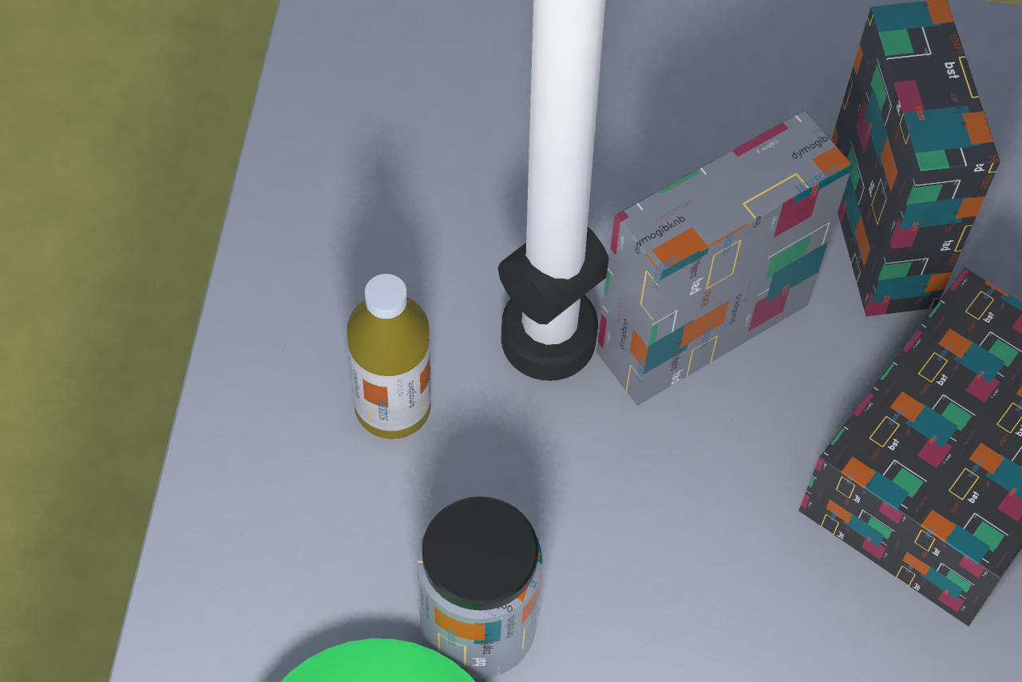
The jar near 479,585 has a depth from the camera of 1.32 metres.
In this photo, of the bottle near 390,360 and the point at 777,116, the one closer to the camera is the bottle near 390,360.
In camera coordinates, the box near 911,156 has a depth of 1.43 metres.
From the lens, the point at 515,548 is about 1.34 metres away.
